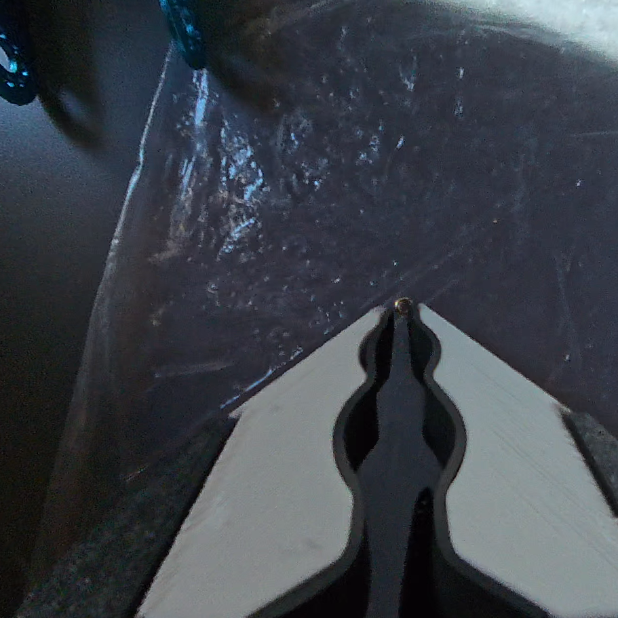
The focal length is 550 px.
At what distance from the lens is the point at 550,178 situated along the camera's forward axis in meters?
0.155

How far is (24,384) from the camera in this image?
0.607ft

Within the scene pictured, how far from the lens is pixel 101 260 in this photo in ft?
0.604

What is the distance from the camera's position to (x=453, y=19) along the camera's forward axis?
0.548 ft

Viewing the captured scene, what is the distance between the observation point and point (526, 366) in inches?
5.89

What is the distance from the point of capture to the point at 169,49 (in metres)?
0.186

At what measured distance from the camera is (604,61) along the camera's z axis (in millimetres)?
155

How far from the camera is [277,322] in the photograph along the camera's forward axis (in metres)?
0.169
